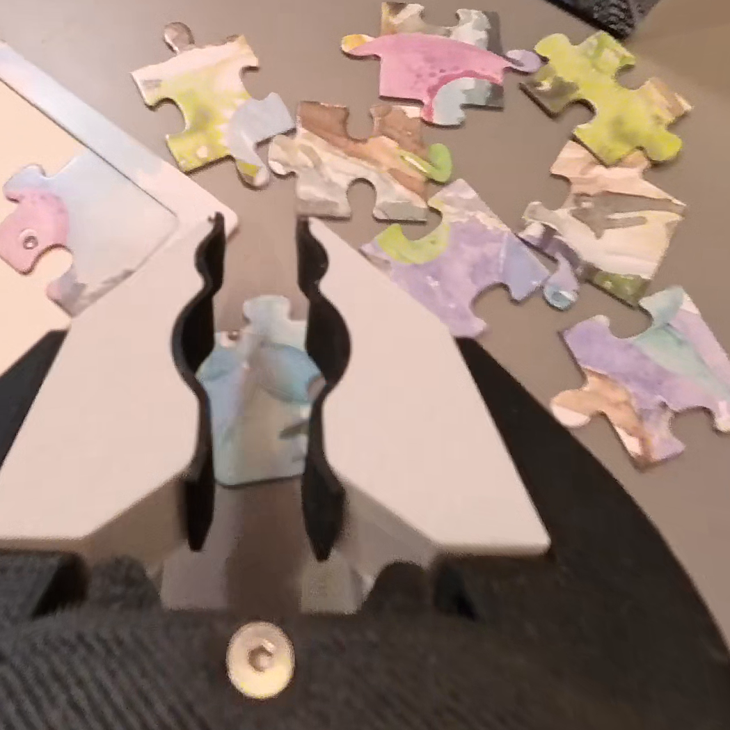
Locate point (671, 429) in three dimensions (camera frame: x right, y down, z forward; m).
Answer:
(0.089, 0.016, 0.199)

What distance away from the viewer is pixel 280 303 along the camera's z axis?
17.7cm

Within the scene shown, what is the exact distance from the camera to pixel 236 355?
17.1 cm

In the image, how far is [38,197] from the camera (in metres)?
0.163

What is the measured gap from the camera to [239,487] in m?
0.165

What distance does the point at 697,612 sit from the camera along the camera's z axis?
0.070 metres

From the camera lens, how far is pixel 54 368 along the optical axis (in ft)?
0.262

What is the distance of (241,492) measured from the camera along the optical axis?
6.48 inches

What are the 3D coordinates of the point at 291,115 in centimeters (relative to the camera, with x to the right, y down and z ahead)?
(-2.9, -9.2, 19.1)

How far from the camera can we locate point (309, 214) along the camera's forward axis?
0.185 m

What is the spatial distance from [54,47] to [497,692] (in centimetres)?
22.6

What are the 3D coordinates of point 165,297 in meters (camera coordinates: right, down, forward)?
(-0.037, -0.013, 0.096)

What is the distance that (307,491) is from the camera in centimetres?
16.7
